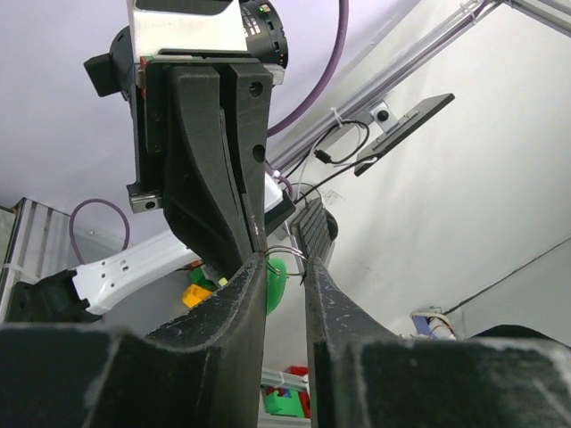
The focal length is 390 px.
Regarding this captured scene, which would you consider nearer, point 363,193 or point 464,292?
point 363,193

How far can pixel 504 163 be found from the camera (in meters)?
1.33

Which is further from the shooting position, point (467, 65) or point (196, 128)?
point (467, 65)

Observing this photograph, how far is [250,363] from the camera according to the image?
87 mm

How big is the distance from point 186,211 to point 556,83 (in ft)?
4.27

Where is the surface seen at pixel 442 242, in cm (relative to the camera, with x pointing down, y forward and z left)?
(12.5, 161.8, -67.6)

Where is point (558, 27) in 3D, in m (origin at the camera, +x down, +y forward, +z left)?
(-0.294, 0.580, -0.428)

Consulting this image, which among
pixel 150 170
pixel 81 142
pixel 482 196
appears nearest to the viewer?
pixel 150 170

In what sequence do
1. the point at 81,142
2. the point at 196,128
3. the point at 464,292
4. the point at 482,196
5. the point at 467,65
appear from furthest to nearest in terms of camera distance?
the point at 464,292 > the point at 482,196 > the point at 467,65 > the point at 81,142 > the point at 196,128

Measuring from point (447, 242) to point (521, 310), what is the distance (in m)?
0.69

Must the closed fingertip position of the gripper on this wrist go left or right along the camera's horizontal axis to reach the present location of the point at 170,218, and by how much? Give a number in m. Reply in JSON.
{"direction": "left", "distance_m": 0.068}

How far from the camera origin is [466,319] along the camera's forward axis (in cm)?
206.6

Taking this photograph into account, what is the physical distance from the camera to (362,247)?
1.47 m

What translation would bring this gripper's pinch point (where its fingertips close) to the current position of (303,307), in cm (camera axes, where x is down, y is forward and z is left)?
(36.9, 144.9, -7.6)

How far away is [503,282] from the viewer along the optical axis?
6.567 feet

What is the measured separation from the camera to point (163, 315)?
0.84 metres

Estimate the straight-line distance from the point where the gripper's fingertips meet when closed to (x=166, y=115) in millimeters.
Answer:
100

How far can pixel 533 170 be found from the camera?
1.41 metres

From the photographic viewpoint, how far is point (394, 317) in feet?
6.73

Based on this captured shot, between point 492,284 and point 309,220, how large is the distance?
67.02 inches

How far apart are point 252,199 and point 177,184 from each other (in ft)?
0.14

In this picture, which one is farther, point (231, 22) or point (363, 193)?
point (363, 193)

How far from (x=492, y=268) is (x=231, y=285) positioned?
2.15m

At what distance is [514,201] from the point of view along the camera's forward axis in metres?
1.53

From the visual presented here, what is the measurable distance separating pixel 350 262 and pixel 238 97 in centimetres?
137.8

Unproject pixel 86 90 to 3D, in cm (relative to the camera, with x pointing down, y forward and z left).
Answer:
(-20.0, 63.6, 32.1)

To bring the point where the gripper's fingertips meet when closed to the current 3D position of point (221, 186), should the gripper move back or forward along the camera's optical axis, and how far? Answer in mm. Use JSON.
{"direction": "forward", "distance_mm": 45}
